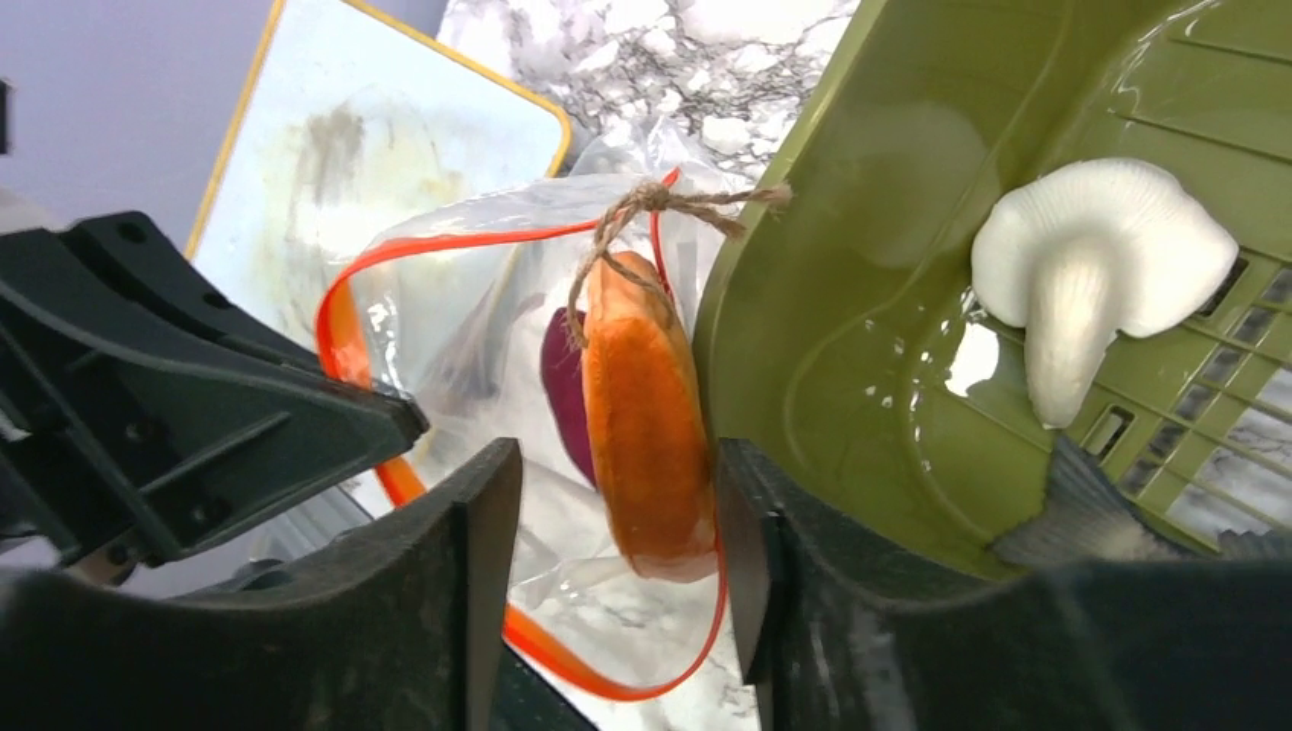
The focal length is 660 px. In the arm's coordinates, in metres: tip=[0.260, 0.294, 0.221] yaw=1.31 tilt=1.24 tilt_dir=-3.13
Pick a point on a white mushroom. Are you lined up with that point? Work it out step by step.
White mushroom: pixel (1105, 255)
Spot straight below the gripper: (620, 451)
Offset right in the picture: about 0.095 m
Offset up in the picture: about 0.075 m
Picture right, in the arm's axes = (cos(yaw), sin(yaw)) = (cos(1.31), sin(1.31)) = (0.258, 0.966)
Picture up, in the arm's axes = (-sin(yaw), cos(yaw)) = (-0.966, 0.258)
Move = offset right * picture right + offset up * picture up = 0.095 * (0.258, 0.966) + 0.075 * (-0.966, 0.258) = (-0.048, 0.111) m
Goal = tip + move = (0.260, 0.294) + (-0.048, 0.111) = (0.212, 0.405) m
Distance to move = sqrt((-0.048)^2 + 0.111^2) = 0.121 m
Lined up (within 0.02 m)? 0.121 >= 0.02, so no
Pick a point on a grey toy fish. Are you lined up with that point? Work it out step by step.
Grey toy fish: pixel (1088, 526)
Spot straight below the gripper: (620, 451)
Offset right in the picture: about 0.074 m
Offset up in the picture: about -0.014 m
Picture right, in the arm's axes = (cos(yaw), sin(yaw)) = (cos(1.31), sin(1.31)) = (0.258, 0.966)
Picture up, in the arm's axes = (-sin(yaw), cos(yaw)) = (-0.966, 0.258)
Move = offset right * picture right + offset up * picture up = 0.074 * (0.258, 0.966) + (-0.014) * (-0.966, 0.258) = (0.033, 0.068) m
Goal = tip + move = (0.260, 0.294) + (0.033, 0.068) = (0.293, 0.362) m
Distance to move = sqrt(0.033^2 + 0.068^2) = 0.076 m
Lined up (within 0.02 m)? 0.076 >= 0.02, so no
